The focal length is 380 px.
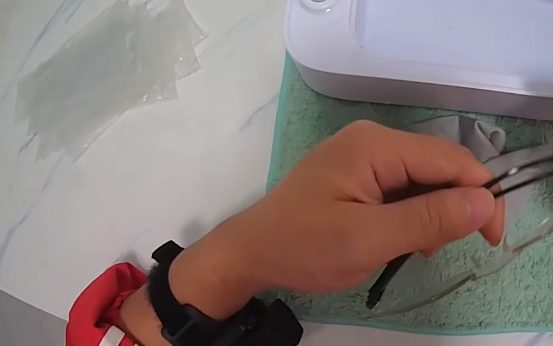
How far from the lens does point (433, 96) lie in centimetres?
24.5

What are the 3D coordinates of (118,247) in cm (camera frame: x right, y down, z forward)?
(-14.3, 6.3, 31.4)

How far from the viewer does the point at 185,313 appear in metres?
0.206

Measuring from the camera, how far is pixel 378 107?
0.261m

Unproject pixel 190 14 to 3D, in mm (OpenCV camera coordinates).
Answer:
(-82, -138, 313)

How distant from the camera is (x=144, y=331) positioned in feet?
0.702

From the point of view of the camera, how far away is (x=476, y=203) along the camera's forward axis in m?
0.146

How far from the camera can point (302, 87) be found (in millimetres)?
277

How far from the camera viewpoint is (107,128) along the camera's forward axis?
32.3 centimetres

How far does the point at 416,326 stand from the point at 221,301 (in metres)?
0.143

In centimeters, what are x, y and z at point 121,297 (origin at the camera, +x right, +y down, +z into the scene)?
(-11.6, 8.6, 25.0)

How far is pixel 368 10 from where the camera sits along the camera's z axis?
0.766 feet

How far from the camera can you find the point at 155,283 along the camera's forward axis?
213mm
